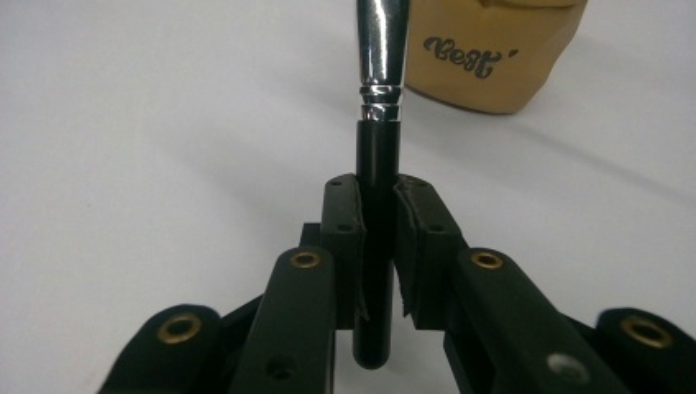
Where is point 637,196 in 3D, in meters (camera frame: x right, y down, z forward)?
(0.129, 0.000, 0.157)

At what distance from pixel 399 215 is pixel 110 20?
0.25m

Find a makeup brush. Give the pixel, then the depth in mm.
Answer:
(381, 81), 79 mm

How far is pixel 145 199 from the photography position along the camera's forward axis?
0.16m

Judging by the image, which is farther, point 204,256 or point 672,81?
point 672,81

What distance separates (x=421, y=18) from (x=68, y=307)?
0.603 ft

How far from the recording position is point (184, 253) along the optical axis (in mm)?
145

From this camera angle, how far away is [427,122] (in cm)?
18.0

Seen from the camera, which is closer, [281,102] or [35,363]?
[35,363]

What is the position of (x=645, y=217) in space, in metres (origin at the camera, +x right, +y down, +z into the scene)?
(0.128, 0.009, 0.151)

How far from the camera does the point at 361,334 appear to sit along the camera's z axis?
0.306ft

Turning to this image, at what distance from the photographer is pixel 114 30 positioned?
0.730ft

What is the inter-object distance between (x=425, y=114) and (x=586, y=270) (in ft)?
0.33

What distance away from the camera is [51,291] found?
0.14 metres

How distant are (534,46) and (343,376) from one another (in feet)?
0.48

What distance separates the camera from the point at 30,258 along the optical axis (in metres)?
0.14

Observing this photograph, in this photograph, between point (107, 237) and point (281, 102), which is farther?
point (281, 102)

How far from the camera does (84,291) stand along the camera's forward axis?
13.7 cm
